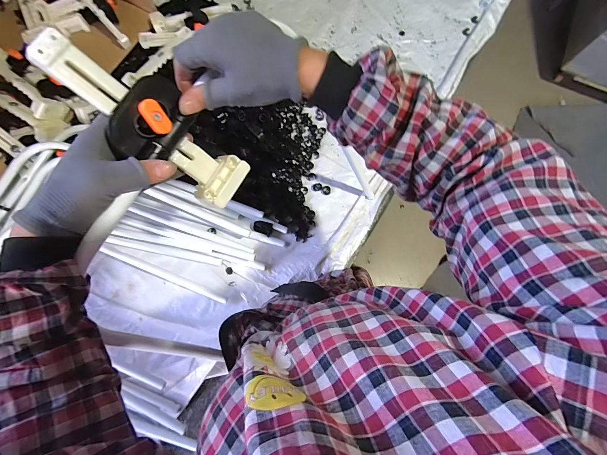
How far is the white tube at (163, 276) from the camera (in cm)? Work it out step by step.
Edges: (101, 247), (226, 302)
Physical size ≈ 27.7 cm
Size in pixels = sqrt((226 - 101)^2 + (302 - 247)^2) = 137 px
Focal length ≈ 300 px
Depth = focal length * physical size / size in pixels = 300 * 27.7 / 137 = 60.7 cm
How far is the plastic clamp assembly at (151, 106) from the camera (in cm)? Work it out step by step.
Edges: (55, 28), (216, 207)
Physical size ≈ 22.8 cm
Size in pixels = sqrt((216 - 55)^2 + (207 - 28)^2) = 241 px
Depth = focal length * physical size / size in pixels = 300 * 22.8 / 241 = 28.4 cm
